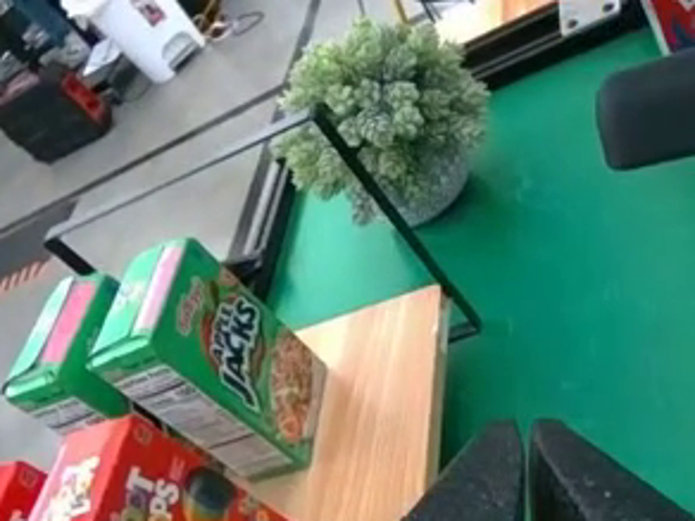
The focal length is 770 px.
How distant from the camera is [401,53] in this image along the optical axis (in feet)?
1.670

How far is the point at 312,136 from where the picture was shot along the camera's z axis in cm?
53.4

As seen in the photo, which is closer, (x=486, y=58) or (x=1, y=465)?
(x=1, y=465)

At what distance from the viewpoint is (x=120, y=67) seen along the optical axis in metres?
4.149

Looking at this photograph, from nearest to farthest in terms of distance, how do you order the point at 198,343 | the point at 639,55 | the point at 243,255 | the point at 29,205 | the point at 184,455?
the point at 184,455
the point at 198,343
the point at 639,55
the point at 243,255
the point at 29,205

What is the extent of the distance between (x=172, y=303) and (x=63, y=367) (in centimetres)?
6.5

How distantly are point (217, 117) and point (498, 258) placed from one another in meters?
2.923

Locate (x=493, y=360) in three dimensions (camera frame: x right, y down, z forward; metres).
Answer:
(0.088, 0.060, 0.453)

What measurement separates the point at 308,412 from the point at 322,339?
0.064m

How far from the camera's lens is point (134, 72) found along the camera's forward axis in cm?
419.5

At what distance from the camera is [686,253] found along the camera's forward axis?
0.419m

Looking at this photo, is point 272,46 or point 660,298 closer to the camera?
point 660,298

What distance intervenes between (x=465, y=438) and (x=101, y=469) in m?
0.200

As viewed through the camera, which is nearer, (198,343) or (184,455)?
(184,455)

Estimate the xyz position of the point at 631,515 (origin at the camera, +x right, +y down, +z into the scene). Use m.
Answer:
(0.027, 0.025, 0.070)

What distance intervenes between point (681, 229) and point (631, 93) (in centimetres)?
25.0

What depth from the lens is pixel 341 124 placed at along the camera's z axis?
1.704ft

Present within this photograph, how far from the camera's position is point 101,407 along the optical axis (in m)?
0.404

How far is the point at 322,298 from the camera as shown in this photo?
1.949 ft

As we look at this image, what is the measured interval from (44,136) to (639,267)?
4.000 meters

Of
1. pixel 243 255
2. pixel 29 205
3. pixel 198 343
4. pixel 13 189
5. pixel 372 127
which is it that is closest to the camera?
pixel 198 343

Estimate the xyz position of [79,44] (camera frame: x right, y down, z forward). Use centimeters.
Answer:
(-133.7, -109.0, 421.8)

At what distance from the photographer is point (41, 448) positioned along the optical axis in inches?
93.12
